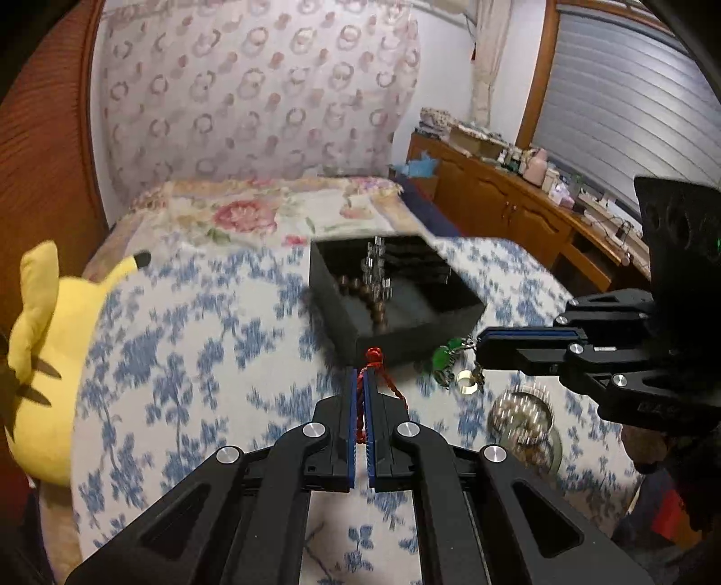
depth from camera for the spot at pixel (498,171)
(in inches) Round it. Answer in JSON.
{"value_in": 54}
Please tell me the depth of the spot at pixel (412,230) as seen from the camera. (in inches) Round it. Answer in JSON.
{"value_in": 41}
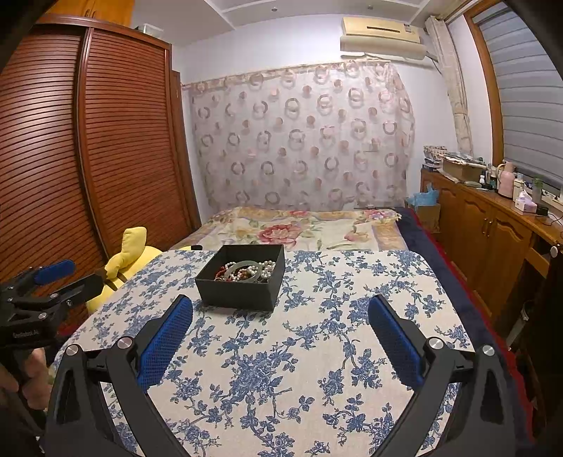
depth from camera for the spot at pixel (146,241)
(in inches) Round it. Answer in JSON.
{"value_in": 41}
Please tell me the depth of the spot at pixel (151,235) as seen from the camera. (in inches) Round it. Answer in JSON.
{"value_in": 43}
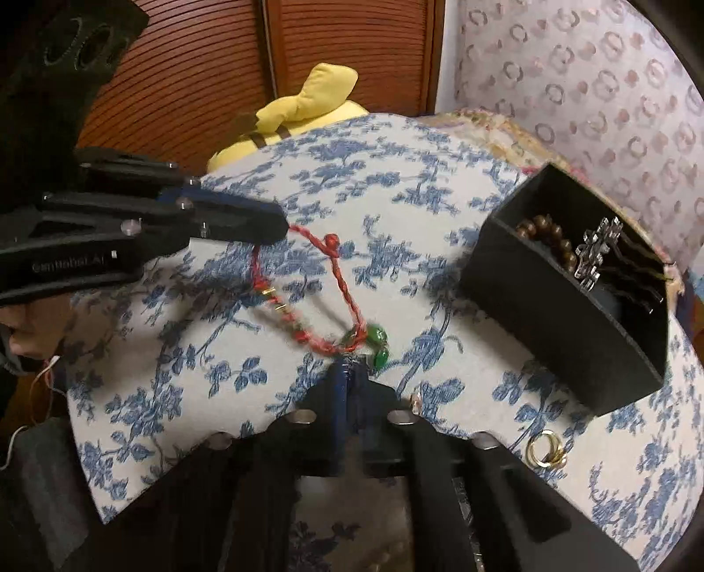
depth from camera for the spot at pixel (508,295)
(in inches) Round it. Answer in JSON.
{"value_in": 5}
Please tell me the depth of the spot at pixel (521,251) as seen from the camera. (in inches) Round it. Answer in JSON.
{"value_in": 4}
